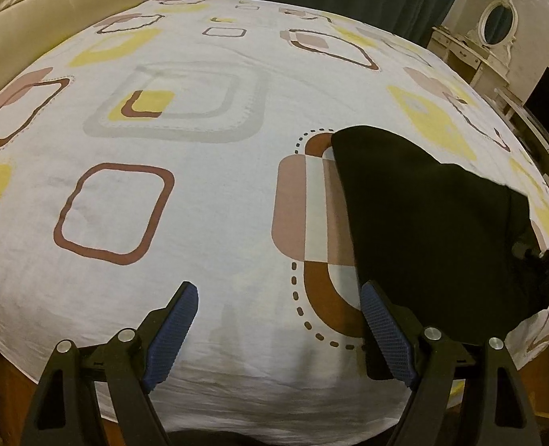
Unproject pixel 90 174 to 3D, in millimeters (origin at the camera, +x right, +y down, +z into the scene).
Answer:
(-183, -48, 192)

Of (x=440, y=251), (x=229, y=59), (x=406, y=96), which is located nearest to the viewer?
(x=440, y=251)

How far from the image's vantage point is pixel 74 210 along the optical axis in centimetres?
16.8

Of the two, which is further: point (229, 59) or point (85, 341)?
point (229, 59)

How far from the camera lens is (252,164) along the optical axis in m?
0.228

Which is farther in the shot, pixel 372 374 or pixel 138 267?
pixel 138 267

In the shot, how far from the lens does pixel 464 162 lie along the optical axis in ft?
1.087

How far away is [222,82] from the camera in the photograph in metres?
0.313

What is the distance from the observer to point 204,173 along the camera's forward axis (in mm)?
213

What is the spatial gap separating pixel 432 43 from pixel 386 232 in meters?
3.238

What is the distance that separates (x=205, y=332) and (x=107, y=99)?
1.128 ft

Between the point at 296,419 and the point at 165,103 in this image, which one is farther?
the point at 165,103

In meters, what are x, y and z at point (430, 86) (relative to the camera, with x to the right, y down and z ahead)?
(0.463, -0.406, 0.540)

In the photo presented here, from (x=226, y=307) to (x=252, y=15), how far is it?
36.93 inches

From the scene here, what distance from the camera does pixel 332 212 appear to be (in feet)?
0.693

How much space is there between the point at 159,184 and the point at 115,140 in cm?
9.7

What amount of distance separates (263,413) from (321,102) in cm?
36.2

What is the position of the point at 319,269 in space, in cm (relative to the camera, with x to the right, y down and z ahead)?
(3.3, 3.4, 18.0)

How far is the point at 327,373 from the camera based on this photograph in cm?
13.8

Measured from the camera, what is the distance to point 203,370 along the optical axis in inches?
5.04

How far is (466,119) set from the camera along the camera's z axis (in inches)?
18.56

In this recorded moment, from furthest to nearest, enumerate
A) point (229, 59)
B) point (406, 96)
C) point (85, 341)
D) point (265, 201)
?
point (406, 96), point (229, 59), point (265, 201), point (85, 341)

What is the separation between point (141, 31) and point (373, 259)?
793 mm
